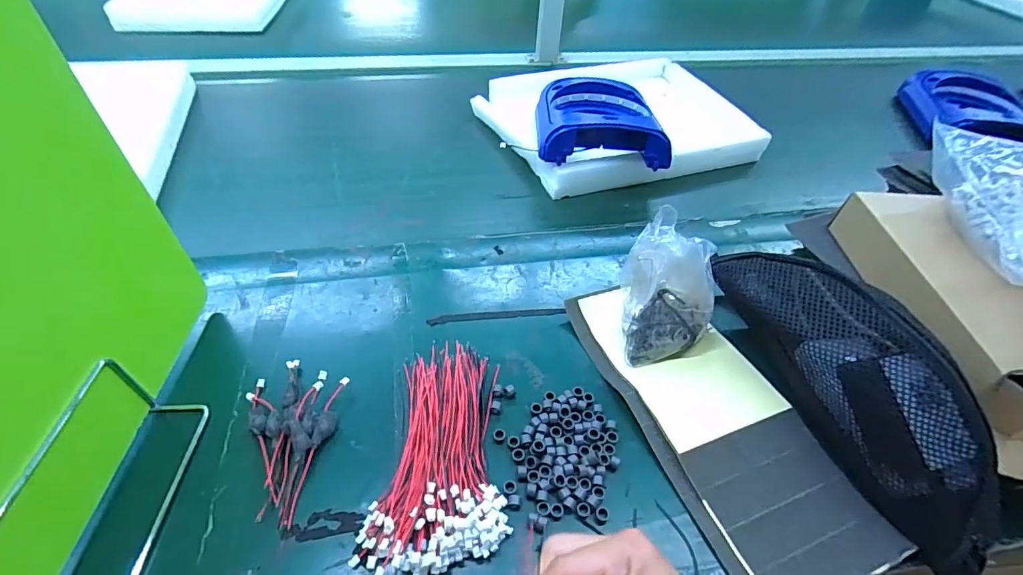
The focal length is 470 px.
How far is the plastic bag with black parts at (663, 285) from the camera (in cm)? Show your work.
Edge pixels: (668, 204), (668, 359)
True size ≈ 14.6 cm
Apparent size = 359 - 204 = 155 px
Distance = focal length × true size / apparent size = 470 × 14.6 / 155 = 44.3 cm
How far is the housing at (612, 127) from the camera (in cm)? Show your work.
Edge pixels: (536, 131), (669, 139)
True size ≈ 18.7 cm
Apparent size = √((669 - 536)² + (139 - 131)²) = 133 px
Distance = focal length × true size / apparent size = 470 × 18.7 / 133 = 66.1 cm
